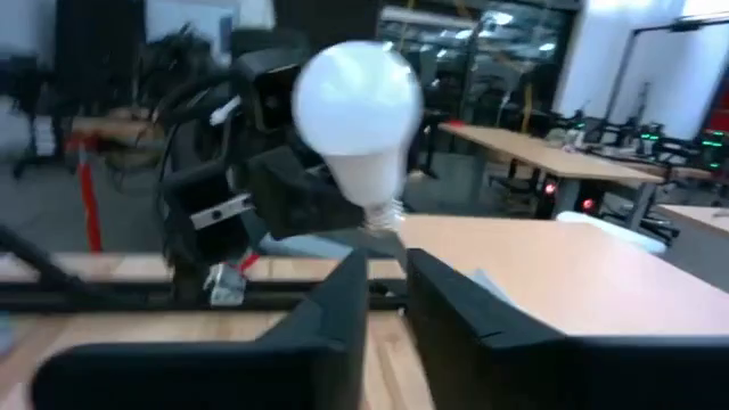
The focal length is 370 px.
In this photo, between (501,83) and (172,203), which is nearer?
(172,203)

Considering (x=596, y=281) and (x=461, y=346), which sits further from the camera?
(x=596, y=281)

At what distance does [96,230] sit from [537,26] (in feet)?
17.146

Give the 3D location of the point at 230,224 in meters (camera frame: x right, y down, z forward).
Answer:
(-0.088, 0.016, 0.246)

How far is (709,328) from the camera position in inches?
27.59

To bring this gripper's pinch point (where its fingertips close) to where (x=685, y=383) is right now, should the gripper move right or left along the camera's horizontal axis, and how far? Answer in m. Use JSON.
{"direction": "right", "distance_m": 0.021}

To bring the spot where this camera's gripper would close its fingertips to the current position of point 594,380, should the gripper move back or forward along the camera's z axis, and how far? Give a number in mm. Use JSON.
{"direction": "back", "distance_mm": 71}

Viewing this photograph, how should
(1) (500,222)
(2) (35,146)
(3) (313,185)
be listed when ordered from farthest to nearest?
1. (2) (35,146)
2. (1) (500,222)
3. (3) (313,185)

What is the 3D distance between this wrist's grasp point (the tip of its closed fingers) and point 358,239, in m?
0.839

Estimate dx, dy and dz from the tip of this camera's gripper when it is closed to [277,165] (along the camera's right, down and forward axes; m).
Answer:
(-0.062, -0.040, 0.115)

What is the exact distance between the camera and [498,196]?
369.3cm

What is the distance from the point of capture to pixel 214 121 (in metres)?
0.335

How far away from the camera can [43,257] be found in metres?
0.526

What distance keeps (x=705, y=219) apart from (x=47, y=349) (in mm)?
1782

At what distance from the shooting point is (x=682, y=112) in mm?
3472

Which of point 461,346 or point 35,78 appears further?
point 35,78

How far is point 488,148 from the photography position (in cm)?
280.6

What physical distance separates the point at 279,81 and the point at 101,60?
252.0cm

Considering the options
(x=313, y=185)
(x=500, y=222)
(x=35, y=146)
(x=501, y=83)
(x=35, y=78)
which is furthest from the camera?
(x=501, y=83)

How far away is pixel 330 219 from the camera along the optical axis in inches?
8.32

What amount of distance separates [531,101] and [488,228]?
3.329m

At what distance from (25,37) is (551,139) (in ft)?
12.045

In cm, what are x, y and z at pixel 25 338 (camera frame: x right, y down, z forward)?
(-45.2, 18.4, 49.0)

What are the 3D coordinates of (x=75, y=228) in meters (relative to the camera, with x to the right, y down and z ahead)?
(-1.618, 0.151, 2.061)

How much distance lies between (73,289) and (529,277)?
0.844 meters

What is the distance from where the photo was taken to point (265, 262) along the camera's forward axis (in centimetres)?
75.4

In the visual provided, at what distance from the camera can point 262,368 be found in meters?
0.034
